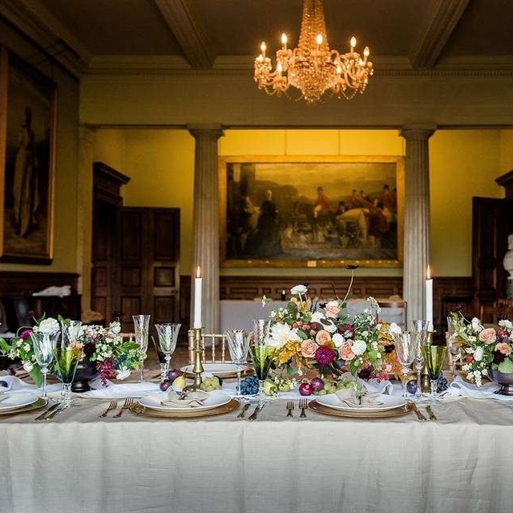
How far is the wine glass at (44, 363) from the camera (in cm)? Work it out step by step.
Edge pixels: (34, 332), (45, 397)
Physical span ≈ 22.7 cm
Apparent span = √((45 − 34)² + (397 − 332)²) = 66 px
Focal length ≈ 660 px
Depth = focal length × physical span ÷ apparent span = 660 × 22.7 ÷ 66 = 227.0 cm
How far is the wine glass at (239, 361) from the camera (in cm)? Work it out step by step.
Edge pixels: (227, 331), (240, 393)
Physical span ≈ 23.3 cm
Apparent span = √((240 − 227)² + (393 − 331)²) = 63 px
Depth = focal length × physical span ÷ apparent span = 660 × 23.3 ÷ 63 = 244.1 cm
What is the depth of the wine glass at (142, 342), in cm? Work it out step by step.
Edge pixels: (140, 314), (140, 380)
Physical span ≈ 27.0 cm
Apparent span = 380 − 314 = 66 px
Depth = focal length × physical span ÷ apparent span = 660 × 27.0 ÷ 66 = 270.0 cm
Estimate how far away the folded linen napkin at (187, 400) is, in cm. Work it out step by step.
Edge pixels: (162, 400), (205, 400)
Physical span ≈ 14.6 cm
Apparent span = 205 − 162 = 43 px
Depth = focal length × physical span ÷ apparent span = 660 × 14.6 ÷ 43 = 224.1 cm
